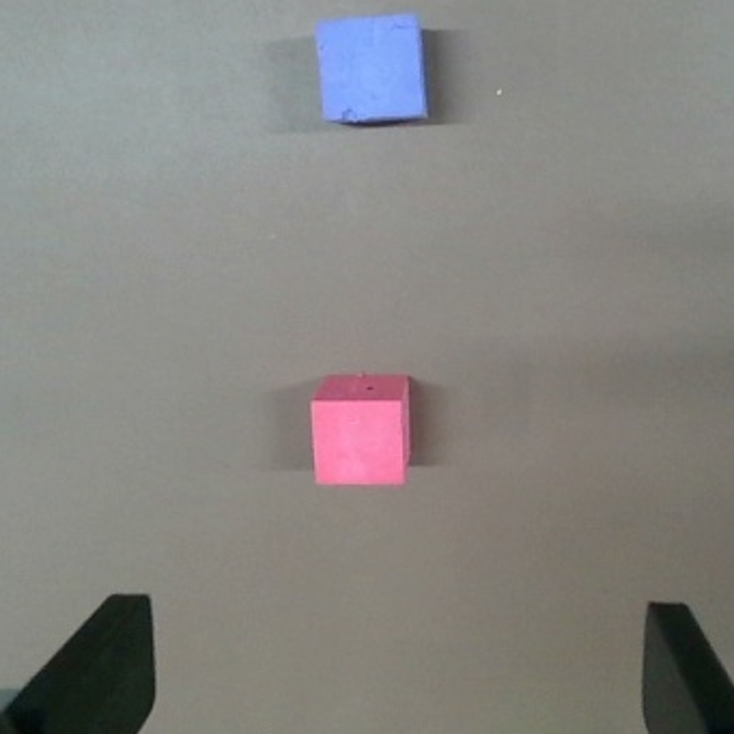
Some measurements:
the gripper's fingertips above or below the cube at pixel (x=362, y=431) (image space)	below
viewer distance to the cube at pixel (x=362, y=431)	55.3 cm
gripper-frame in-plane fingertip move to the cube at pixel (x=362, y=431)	5.0 cm left, 3.6 cm down
